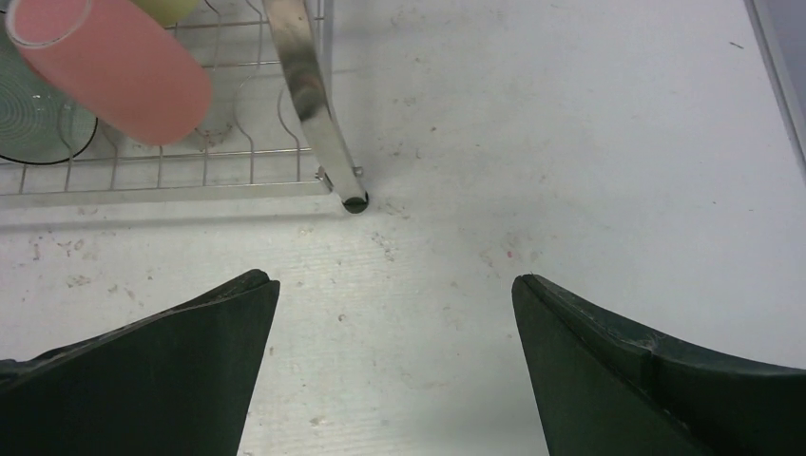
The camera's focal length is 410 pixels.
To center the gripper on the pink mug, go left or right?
left
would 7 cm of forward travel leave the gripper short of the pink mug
Yes
